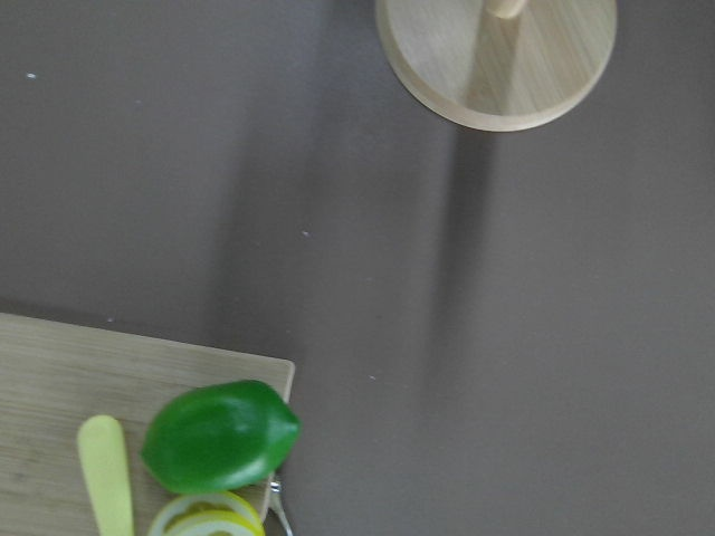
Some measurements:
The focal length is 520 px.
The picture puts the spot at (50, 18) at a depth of 11.8 inches.
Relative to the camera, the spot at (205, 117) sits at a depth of 11.9 inches.
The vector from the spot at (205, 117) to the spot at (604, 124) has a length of 9.6 inches.
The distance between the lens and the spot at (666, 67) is 12.9 inches.
